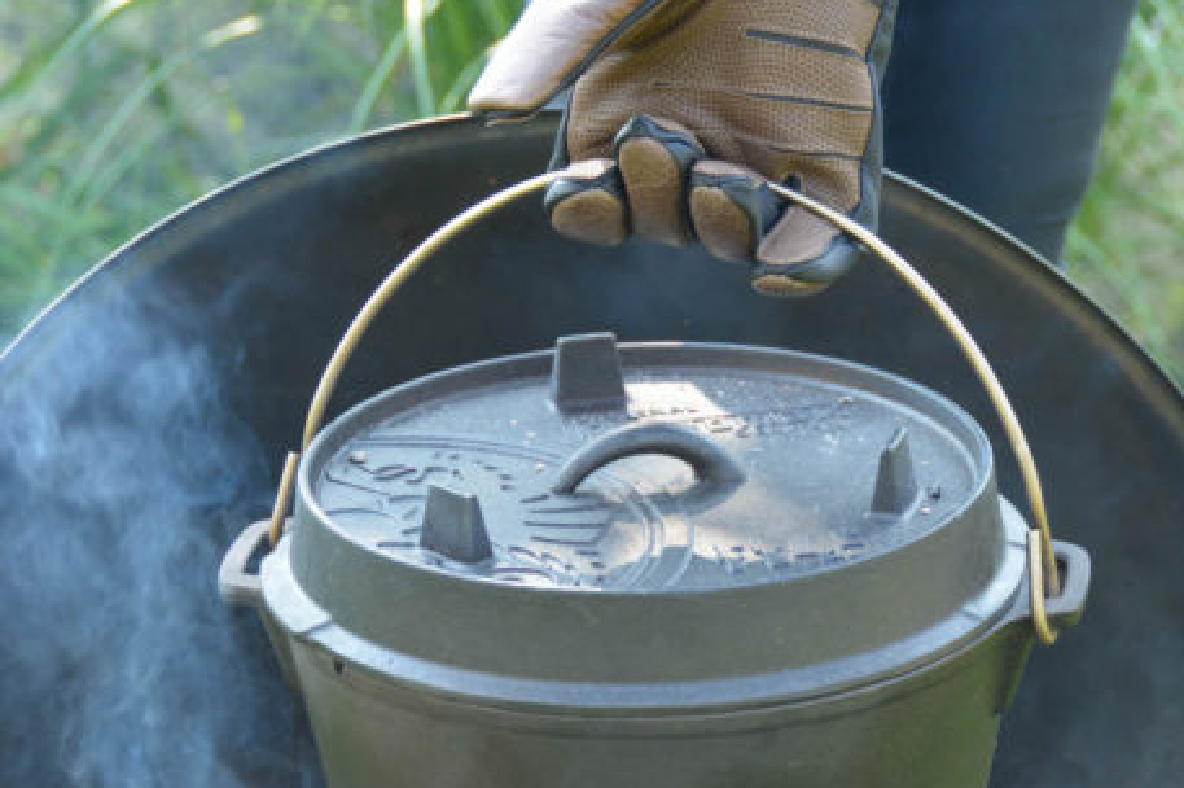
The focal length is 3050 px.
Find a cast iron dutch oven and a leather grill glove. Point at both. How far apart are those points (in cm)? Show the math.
Cast iron dutch oven: pixel (656, 620), depth: about 96.2 cm
Leather grill glove: pixel (718, 45), depth: about 108.2 cm
Gap in the image plane: about 20.2 cm
Depth gap = 108.2 - 96.2 = 12.0 cm
Distance = sqrt(gap in the image plane^2 + depth gap^2) = sqrt(20.2^2 + 12.0^2) = 23.5 cm
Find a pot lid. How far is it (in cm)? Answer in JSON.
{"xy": [648, 465], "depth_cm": 108.4}
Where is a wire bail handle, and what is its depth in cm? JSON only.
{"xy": [827, 213], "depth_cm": 103.8}
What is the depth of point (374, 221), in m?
1.260
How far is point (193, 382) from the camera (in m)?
1.284
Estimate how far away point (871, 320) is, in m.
1.307
